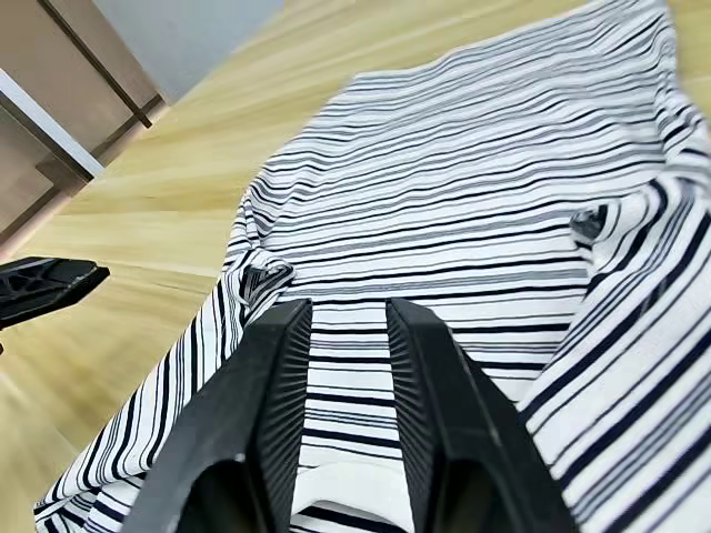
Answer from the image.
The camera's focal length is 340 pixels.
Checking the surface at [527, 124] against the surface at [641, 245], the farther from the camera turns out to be the surface at [527, 124].
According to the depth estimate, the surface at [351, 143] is 314 mm from the camera.
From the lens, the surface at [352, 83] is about 386 mm away.
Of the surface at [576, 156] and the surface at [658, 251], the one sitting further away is the surface at [576, 156].
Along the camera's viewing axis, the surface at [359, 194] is 266 mm out.
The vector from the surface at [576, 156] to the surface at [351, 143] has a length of 186 mm.
